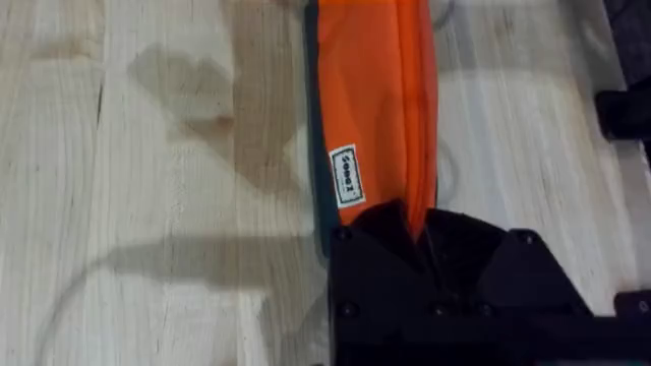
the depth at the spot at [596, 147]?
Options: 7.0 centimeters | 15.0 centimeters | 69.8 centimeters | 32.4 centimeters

32.4 centimeters

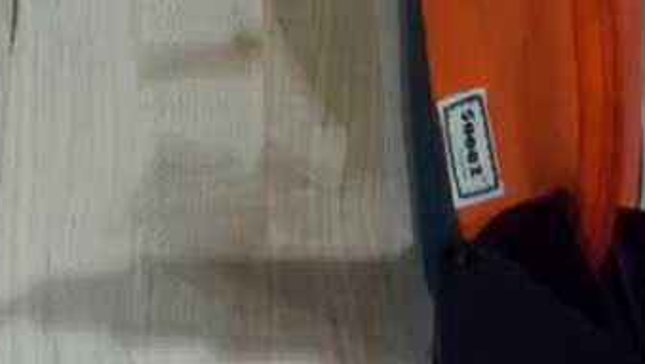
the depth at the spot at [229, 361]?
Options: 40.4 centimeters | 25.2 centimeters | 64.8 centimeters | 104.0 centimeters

25.2 centimeters

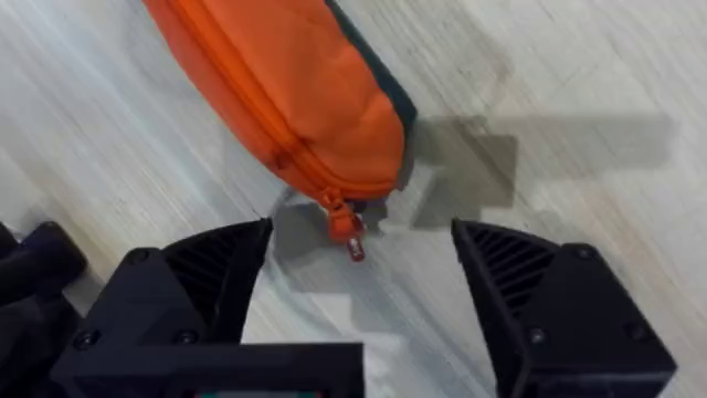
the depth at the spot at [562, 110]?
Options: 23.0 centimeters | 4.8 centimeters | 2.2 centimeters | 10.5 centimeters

23.0 centimeters

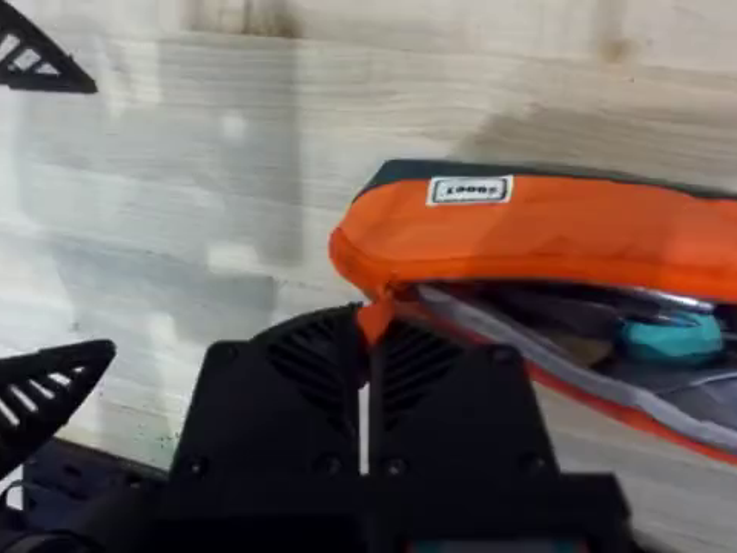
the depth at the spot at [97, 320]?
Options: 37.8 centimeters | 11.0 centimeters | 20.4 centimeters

37.8 centimeters

